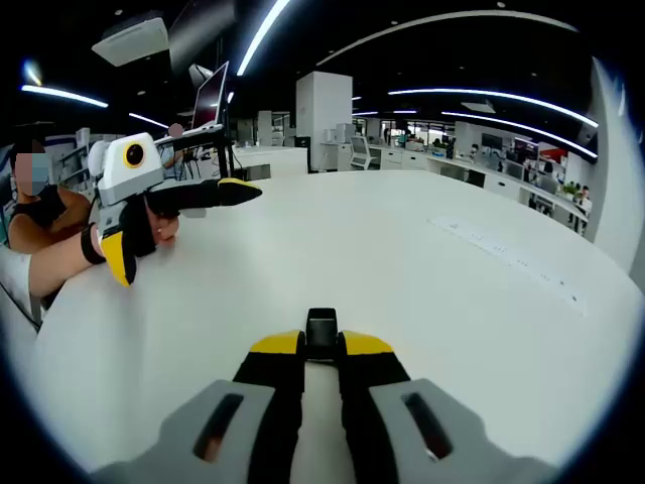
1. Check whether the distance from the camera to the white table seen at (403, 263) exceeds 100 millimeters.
yep
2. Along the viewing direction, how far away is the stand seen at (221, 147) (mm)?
778 millimeters
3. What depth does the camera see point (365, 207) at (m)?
0.367 meters
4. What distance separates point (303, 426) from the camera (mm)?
78 millimeters
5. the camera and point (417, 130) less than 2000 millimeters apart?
nope
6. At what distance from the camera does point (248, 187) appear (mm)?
214 millimeters
